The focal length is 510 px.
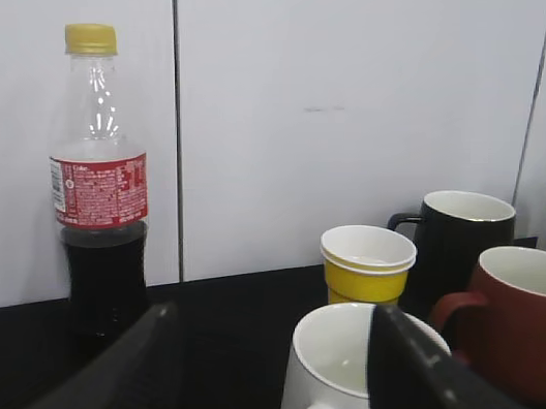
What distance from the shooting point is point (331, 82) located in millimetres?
480

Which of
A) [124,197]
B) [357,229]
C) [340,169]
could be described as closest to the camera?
[124,197]

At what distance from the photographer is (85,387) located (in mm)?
81

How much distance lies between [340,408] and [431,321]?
140 mm

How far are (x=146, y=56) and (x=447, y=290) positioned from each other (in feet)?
1.071

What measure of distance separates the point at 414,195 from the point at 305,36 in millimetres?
213

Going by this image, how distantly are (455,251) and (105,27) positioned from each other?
0.332m

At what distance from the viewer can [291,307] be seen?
1.457ft

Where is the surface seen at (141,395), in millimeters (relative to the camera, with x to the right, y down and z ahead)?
(-23, 33, 89)

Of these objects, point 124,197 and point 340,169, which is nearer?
point 124,197

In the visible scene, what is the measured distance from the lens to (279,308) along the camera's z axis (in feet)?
1.448

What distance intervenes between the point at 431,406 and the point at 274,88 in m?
0.405

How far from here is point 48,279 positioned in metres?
0.438

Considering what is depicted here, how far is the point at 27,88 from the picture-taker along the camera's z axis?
1.266 ft

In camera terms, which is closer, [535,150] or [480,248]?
[480,248]

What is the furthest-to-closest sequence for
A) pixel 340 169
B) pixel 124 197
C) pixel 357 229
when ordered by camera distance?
1. pixel 340 169
2. pixel 357 229
3. pixel 124 197

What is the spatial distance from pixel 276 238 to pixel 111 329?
0.659 ft

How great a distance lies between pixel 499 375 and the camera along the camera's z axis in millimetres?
344

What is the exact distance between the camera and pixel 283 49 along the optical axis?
453mm

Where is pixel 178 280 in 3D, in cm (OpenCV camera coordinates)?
(-9.0, 7.2, 48.2)

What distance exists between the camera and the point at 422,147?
1.777 ft

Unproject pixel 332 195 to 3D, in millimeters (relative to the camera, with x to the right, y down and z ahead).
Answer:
(61, -9, 520)
